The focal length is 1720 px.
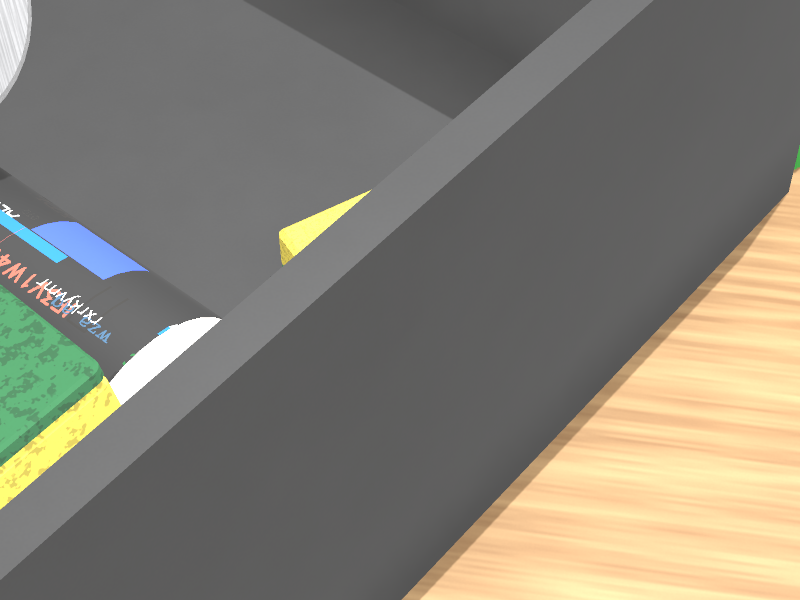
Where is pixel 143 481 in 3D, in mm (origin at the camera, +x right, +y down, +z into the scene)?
(-55, 39, 369)

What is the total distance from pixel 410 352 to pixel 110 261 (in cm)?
12.5

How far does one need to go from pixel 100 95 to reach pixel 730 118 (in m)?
0.258

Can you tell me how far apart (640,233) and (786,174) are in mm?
116

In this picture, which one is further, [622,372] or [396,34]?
[396,34]

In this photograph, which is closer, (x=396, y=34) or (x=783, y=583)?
(x=783, y=583)

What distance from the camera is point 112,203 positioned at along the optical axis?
2.096ft

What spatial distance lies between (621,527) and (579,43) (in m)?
0.176

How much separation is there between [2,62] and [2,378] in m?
0.120

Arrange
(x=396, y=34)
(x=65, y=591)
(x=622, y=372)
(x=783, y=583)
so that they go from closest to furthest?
(x=65, y=591) → (x=783, y=583) → (x=622, y=372) → (x=396, y=34)

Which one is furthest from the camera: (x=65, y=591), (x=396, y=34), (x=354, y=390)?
(x=396, y=34)

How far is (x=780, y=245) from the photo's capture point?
62.6cm

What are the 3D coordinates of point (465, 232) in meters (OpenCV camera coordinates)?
(0.017, -0.017, 0.435)

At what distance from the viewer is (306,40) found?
69.6cm

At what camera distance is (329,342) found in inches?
15.96

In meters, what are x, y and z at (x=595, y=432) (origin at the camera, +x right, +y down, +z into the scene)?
(0.065, 0.044, 0.573)

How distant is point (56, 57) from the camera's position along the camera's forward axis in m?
0.691

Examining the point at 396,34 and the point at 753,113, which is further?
the point at 396,34

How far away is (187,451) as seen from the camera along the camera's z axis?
14.87 inches

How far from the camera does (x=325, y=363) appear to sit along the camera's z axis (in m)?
0.409

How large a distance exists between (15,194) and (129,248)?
0.272 feet

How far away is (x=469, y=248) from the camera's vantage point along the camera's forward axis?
0.442 metres

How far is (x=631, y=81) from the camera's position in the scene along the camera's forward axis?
1.544 ft
